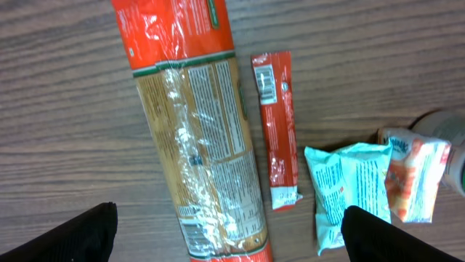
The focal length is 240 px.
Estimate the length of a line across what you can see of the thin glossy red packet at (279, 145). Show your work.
True size ≈ 15.1 cm
Edges: (270, 53), (286, 208)
Apparent size = √((286 − 270)² + (208 − 53)²) = 156 px
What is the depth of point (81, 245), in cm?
7.4
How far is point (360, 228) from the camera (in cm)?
8.1
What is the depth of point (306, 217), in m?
0.257
